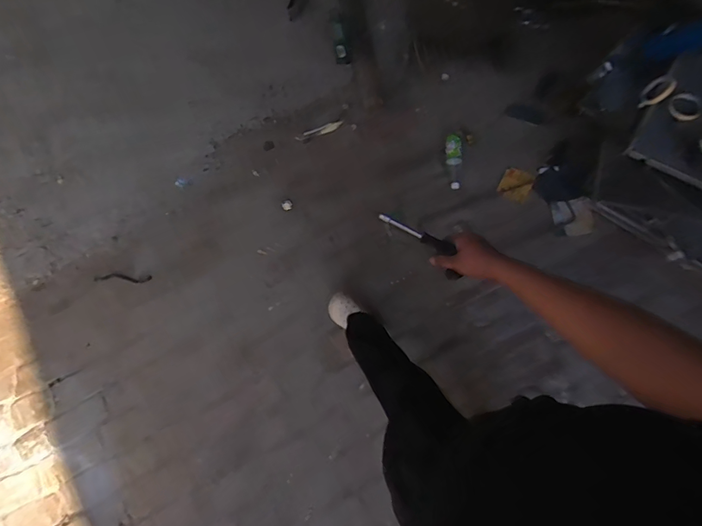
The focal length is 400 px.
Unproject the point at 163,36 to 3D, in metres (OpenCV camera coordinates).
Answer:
(-0.831, -1.009, 1.779)

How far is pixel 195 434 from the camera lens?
148.6 cm

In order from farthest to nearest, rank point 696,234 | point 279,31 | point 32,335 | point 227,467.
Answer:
point 279,31 > point 32,335 > point 227,467 > point 696,234

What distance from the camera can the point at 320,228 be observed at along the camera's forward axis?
1.594 meters

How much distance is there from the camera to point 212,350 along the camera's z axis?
4.998ft

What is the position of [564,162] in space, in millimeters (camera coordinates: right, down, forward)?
(801, -379, 1496)

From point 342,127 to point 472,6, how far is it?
2.116 feet

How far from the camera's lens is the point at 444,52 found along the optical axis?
157.7cm

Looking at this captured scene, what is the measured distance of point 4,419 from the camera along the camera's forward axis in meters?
1.548

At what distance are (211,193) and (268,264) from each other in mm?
387

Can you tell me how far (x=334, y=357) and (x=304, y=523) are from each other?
54.4 centimetres

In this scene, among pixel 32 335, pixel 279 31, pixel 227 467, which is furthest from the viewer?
pixel 279 31

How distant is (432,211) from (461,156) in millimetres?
237

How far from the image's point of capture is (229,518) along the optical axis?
1.391m

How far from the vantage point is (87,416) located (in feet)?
5.000

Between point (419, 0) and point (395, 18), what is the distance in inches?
8.16

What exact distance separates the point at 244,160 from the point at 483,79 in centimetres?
103.7

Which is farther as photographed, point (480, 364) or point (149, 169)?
point (149, 169)

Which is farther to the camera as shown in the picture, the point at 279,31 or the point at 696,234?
the point at 279,31

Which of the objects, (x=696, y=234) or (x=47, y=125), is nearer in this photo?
(x=696, y=234)

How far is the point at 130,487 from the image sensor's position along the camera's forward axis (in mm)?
1459

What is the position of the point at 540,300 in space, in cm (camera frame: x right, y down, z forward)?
(24.7, 4.9, 52.4)

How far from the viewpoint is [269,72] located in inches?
68.59
